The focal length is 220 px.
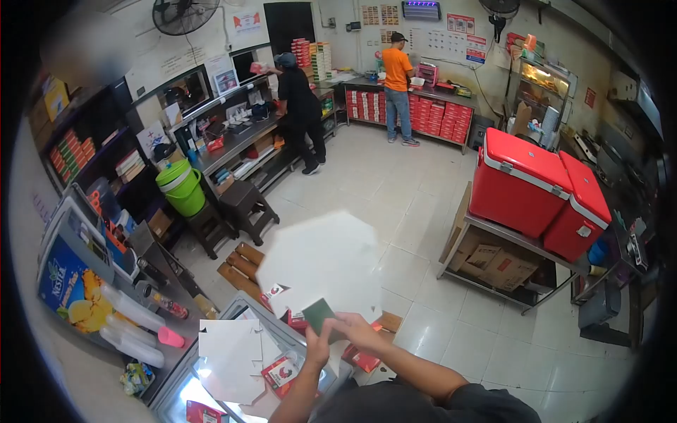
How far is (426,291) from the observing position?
4.913ft

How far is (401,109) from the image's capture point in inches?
100.32

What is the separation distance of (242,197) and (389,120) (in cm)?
214.8

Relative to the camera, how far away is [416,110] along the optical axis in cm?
260.2

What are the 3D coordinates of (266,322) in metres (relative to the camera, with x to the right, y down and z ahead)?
(-0.278, 0.426, 0.694)

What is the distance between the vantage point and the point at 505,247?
3.290ft

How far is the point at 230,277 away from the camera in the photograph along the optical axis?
1315 mm

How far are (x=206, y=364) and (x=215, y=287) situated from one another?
4.296 feet

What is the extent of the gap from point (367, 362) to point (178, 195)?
72.29 inches

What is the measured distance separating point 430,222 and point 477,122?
1.820 meters

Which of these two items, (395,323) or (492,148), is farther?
(395,323)

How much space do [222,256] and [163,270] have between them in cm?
110.1

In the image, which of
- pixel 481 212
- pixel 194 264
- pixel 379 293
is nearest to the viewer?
pixel 379 293

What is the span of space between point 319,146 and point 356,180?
0.656 m

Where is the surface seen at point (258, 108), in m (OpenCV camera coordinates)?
(-1.005, -1.217, 2.302)

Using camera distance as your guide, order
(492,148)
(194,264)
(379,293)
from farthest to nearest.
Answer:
(194,264) → (492,148) → (379,293)

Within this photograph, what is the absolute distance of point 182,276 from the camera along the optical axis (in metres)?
1.384

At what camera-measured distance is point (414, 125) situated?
2.763 m

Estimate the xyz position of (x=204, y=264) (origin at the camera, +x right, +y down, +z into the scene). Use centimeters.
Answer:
(-139.1, 57.6, 184.2)

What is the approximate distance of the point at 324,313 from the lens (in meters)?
0.438

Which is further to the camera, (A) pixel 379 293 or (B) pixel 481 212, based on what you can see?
(B) pixel 481 212

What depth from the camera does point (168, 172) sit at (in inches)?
52.67
